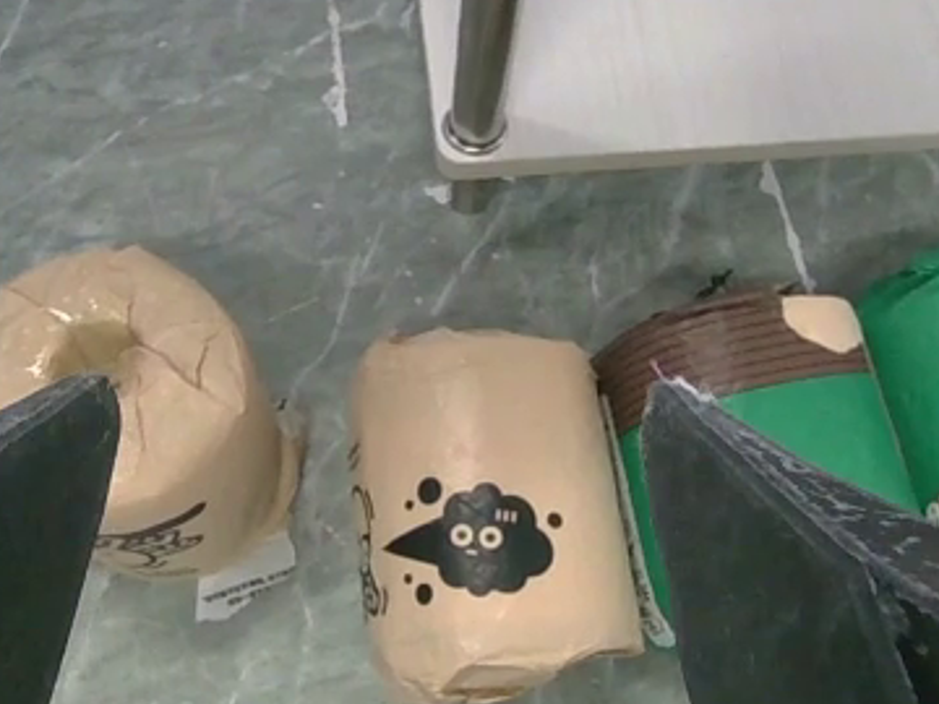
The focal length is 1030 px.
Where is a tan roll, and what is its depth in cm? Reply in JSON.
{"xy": [207, 462], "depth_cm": 36.8}
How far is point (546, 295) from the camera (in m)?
0.52
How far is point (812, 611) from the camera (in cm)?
9.5
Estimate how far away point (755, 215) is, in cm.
53.7
